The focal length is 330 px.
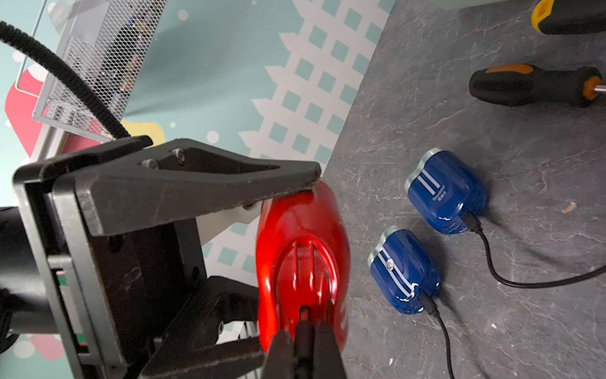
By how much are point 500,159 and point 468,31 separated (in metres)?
0.167

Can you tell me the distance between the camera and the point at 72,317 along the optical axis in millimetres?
127

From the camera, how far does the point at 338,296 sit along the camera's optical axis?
0.105 metres

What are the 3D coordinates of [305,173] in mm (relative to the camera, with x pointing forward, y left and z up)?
(129, -1, 6)

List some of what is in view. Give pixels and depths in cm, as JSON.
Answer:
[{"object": "black charging plug", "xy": [304, 339], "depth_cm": 8.9}]

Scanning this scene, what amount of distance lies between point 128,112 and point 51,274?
1.630ft

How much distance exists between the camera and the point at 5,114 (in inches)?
19.75

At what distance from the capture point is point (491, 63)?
1.054ft

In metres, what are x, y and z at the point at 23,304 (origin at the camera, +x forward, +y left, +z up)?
(0.138, 0.115, -0.044)

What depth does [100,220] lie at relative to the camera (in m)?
0.112

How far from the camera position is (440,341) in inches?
10.90

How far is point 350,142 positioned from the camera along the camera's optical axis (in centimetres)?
53.9

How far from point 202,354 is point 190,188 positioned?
6.4cm

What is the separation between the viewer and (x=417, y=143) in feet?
1.260

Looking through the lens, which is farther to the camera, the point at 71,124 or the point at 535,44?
the point at 71,124

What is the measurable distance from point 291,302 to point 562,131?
24.5cm

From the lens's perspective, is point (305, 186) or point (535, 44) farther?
point (535, 44)

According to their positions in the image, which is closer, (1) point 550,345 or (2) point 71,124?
(1) point 550,345
